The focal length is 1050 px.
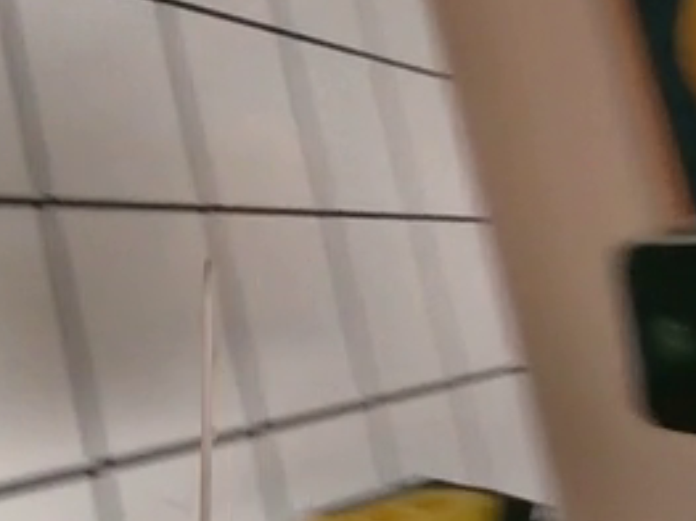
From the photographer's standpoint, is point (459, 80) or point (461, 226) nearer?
point (461, 226)

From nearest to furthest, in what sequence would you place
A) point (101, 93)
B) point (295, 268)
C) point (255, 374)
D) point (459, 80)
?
point (101, 93), point (255, 374), point (295, 268), point (459, 80)

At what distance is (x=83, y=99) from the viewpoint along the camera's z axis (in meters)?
0.412

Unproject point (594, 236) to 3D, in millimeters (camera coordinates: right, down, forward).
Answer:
(160, -15, 727)

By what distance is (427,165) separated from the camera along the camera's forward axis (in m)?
0.670

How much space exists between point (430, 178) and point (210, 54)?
210 millimetres

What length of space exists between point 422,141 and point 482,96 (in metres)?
0.109

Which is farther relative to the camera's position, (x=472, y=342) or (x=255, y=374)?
(x=472, y=342)

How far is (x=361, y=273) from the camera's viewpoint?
0.566m

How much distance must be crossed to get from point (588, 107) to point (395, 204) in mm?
187

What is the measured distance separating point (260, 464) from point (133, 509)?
0.083 m

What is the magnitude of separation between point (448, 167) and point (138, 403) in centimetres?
35.5

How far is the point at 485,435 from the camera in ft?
2.102

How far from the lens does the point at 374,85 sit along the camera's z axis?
0.637 meters

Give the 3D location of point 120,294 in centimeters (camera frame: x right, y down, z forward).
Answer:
(-8.9, 1.3, 39.9)

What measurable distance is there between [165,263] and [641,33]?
1.388 feet

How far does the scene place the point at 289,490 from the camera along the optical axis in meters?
0.460

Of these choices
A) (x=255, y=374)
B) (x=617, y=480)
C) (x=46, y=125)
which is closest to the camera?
(x=46, y=125)

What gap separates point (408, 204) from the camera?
0.634 metres

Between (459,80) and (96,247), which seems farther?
(459,80)

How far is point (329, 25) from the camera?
0.608 m

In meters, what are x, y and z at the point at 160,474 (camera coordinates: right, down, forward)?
(-0.072, 0.082, 0.392)

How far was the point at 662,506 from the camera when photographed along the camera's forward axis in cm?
69.9
